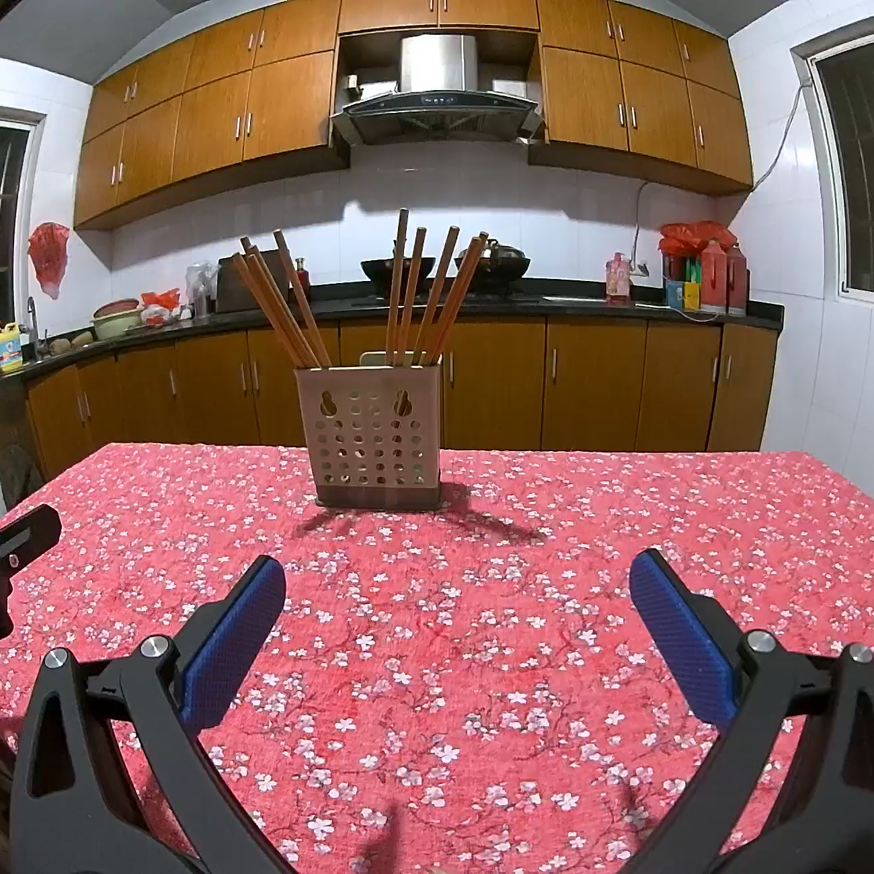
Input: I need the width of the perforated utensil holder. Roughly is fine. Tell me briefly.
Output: roughly 5 inches
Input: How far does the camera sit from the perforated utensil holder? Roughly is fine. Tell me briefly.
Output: The perforated utensil holder sits about 15 inches away.
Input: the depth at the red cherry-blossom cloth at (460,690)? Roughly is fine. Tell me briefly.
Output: Maybe 8 inches.
